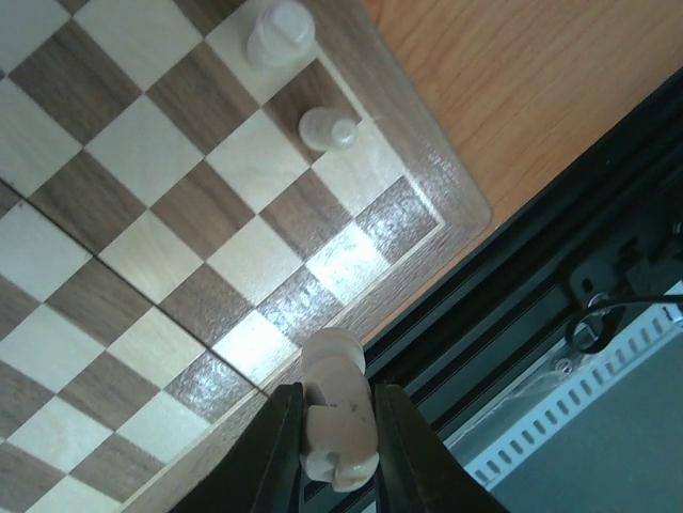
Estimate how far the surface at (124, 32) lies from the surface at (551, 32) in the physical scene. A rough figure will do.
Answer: approx 20 cm
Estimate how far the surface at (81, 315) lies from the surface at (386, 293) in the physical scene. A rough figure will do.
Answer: approx 13 cm
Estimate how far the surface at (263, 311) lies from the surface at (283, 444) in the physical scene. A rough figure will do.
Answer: approx 13 cm
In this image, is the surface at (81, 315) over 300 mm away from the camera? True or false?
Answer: false
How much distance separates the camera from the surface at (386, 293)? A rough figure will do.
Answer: Somewhere near 20 cm.
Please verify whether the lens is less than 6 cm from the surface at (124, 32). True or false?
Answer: false
